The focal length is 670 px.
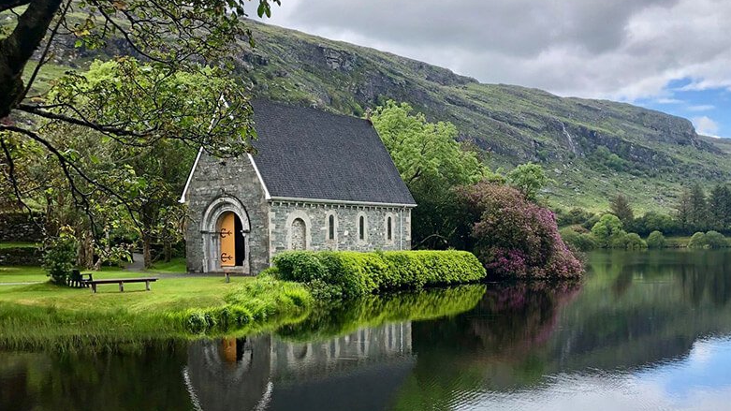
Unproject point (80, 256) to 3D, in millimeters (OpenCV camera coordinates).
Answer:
(-14193, 2517, 34682)

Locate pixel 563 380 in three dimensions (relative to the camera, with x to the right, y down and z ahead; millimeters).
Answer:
(4407, 3889, 14612)

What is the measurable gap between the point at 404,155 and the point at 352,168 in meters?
9.00

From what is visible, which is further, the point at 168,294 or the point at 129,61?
the point at 168,294

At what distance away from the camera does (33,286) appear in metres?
22.8

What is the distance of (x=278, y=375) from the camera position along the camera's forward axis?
15.0 m

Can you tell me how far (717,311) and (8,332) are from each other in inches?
982

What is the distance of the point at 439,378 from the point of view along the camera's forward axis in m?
14.8

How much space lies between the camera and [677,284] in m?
37.7

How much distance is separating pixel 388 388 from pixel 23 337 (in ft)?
35.1

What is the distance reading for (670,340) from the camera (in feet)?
64.8

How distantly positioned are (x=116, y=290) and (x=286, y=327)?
6445 mm

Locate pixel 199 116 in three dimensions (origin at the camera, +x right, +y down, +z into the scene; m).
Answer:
(-1.82, -0.98, 7.55)

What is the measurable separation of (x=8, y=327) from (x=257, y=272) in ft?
45.1

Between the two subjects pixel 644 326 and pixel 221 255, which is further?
pixel 221 255

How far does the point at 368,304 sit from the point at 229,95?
2122 cm

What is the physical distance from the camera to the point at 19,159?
1168cm

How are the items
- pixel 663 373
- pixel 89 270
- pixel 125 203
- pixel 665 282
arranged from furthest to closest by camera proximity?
pixel 665 282 > pixel 89 270 > pixel 663 373 > pixel 125 203

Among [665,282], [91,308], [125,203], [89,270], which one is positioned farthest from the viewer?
[665,282]

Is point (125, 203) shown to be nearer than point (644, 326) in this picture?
Yes

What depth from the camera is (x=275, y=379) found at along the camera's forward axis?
1471cm

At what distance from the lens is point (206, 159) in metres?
33.9

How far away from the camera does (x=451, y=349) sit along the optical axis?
18089mm
